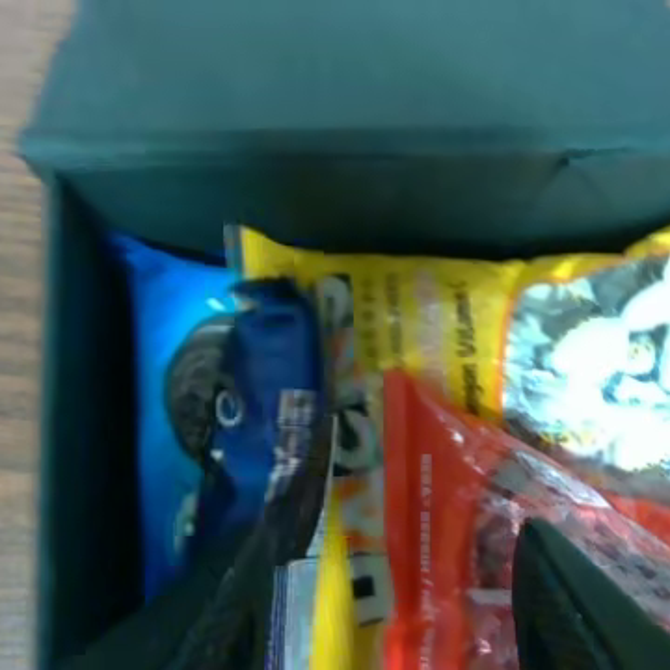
Input: The box lid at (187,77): how far in front of the fingers, along the direction the hand points?
Output: 8.7 cm
Input: For the fingers to point straight at the box lid, how much horizontal and vertical travel is needed?
Output: Left 4.8 cm, up 6.4 cm
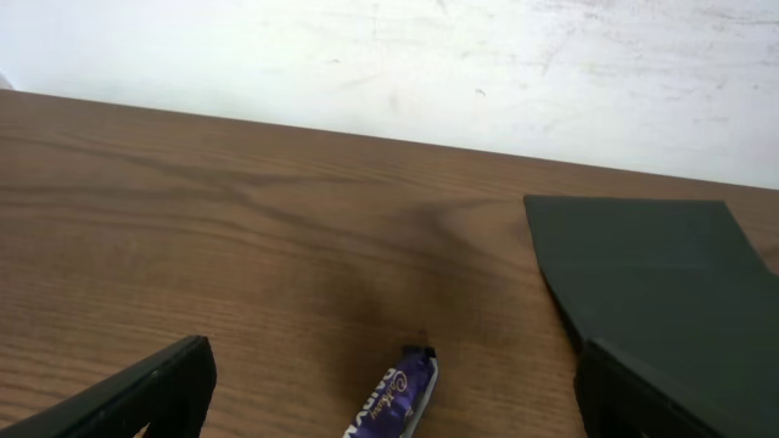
Input: The purple packet: how far in front of the fingers, along the direction the hand points?
Output: 9.2 cm
Input: For the fingers to point straight at the purple packet, how much horizontal and vertical travel is needed?
Output: Left 0.2 cm, down 14.3 cm
